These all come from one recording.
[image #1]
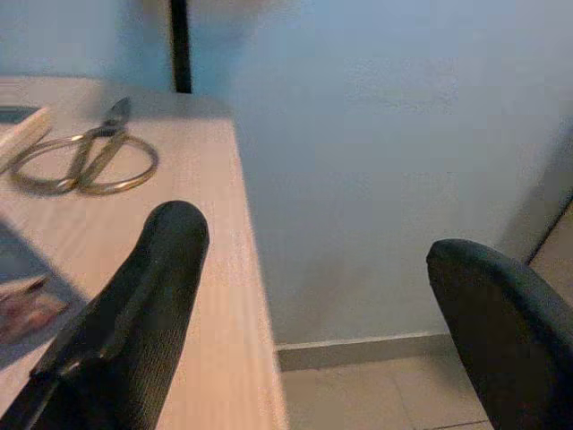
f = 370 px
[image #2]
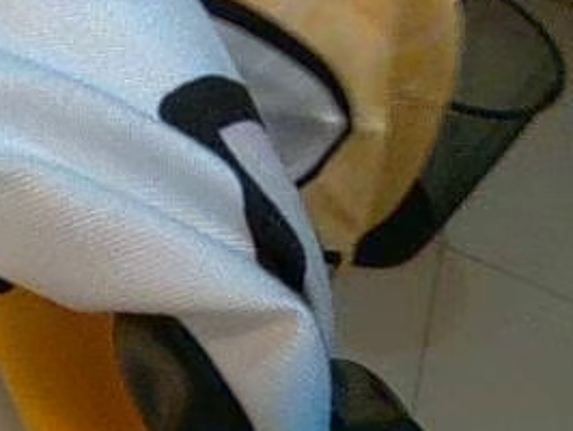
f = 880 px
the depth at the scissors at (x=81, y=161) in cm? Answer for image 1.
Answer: 26.0 cm
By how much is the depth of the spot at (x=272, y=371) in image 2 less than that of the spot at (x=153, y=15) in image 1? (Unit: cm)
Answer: 32.8 cm
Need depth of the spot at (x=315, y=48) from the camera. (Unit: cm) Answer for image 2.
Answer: 25.2 cm
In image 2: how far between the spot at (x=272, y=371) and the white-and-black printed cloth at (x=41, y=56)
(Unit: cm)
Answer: 3.7 cm
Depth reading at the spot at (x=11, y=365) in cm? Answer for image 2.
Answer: 11.3 cm
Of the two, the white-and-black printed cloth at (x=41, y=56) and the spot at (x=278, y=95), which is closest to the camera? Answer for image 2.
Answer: the white-and-black printed cloth at (x=41, y=56)
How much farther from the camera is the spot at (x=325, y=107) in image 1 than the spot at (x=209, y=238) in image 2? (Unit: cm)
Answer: 44.5 cm
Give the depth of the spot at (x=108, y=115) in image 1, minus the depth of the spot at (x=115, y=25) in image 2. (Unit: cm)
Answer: 23.9 cm
